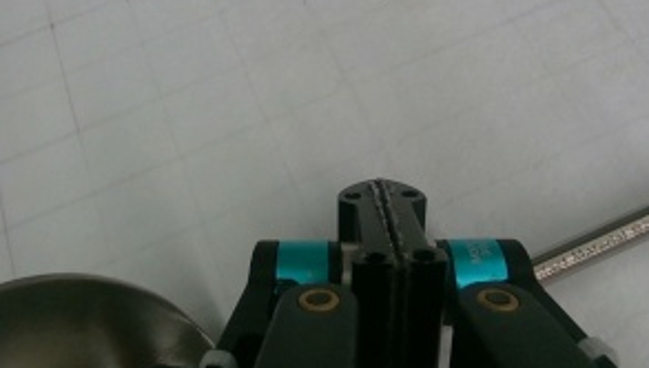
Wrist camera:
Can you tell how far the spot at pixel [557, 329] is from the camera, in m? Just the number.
0.060
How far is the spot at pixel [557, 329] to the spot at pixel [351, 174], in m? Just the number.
0.066
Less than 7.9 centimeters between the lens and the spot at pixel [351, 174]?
no
